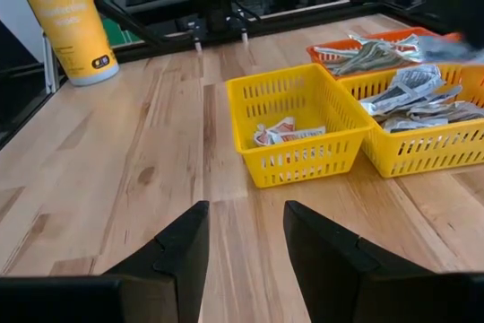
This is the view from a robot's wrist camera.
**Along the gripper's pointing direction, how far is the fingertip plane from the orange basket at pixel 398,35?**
Close to 12.8 in.

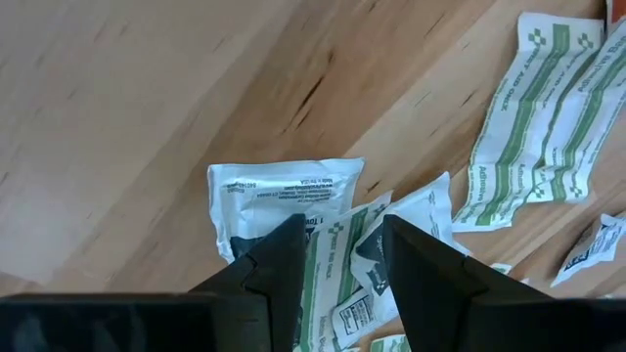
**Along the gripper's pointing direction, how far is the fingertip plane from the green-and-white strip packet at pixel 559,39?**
Close to 0.7 in.

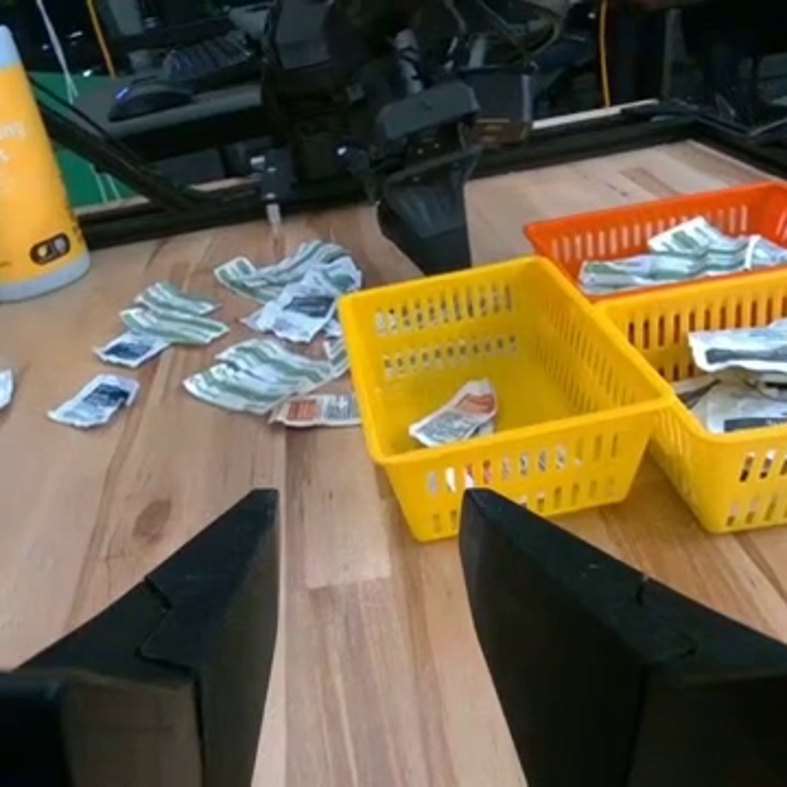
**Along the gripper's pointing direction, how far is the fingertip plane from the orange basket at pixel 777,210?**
Close to 12.7 in.

